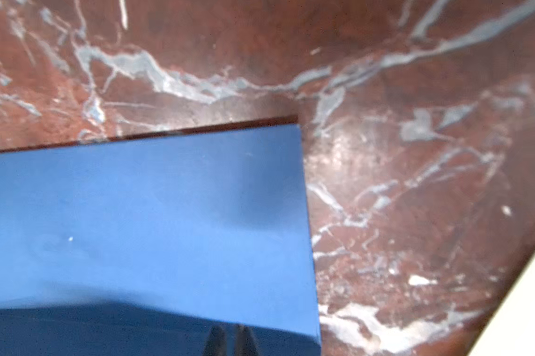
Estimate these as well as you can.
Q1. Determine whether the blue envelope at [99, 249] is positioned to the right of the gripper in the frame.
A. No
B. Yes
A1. A

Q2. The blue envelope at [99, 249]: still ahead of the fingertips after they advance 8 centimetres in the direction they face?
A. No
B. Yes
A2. A

